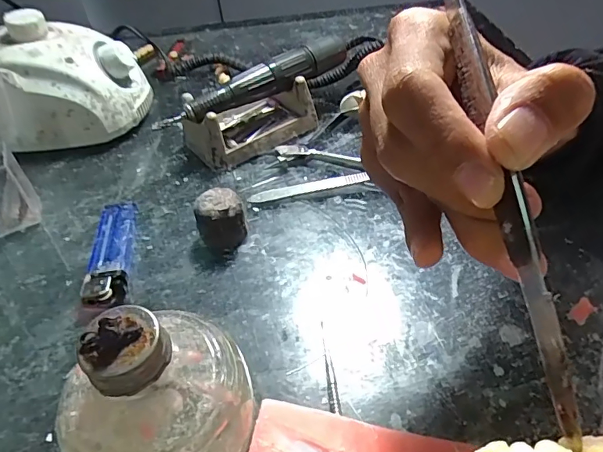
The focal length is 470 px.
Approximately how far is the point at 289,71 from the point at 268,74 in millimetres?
17

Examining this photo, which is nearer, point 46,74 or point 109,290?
point 109,290

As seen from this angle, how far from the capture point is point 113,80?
15.09 inches

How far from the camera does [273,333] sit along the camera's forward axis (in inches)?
9.89

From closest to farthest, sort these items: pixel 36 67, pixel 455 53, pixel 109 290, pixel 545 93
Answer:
pixel 545 93 < pixel 455 53 < pixel 109 290 < pixel 36 67

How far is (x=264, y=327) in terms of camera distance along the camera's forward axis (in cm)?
25.4

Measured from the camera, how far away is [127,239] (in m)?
0.297

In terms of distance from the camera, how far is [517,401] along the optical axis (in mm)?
215

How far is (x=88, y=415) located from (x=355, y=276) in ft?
0.503

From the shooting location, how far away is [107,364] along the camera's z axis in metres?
0.159

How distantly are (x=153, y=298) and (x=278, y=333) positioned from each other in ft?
0.264

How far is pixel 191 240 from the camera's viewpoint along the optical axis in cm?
30.6

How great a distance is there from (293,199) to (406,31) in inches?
7.12

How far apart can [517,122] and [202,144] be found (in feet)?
0.905

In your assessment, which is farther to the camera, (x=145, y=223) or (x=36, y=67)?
(x=36, y=67)

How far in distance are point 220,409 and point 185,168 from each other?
0.226 m

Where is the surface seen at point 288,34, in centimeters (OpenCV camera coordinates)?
(-1.5, -23.0, 55.3)

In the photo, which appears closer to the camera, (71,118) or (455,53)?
(455,53)

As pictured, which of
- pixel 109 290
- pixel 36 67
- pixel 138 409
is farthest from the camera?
pixel 36 67

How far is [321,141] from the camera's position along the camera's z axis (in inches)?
14.79

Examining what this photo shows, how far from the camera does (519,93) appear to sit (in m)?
0.123

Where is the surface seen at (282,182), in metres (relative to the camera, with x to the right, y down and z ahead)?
(-0.014, -0.032, 0.343)

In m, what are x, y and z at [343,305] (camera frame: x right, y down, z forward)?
(0.023, 0.044, 0.258)
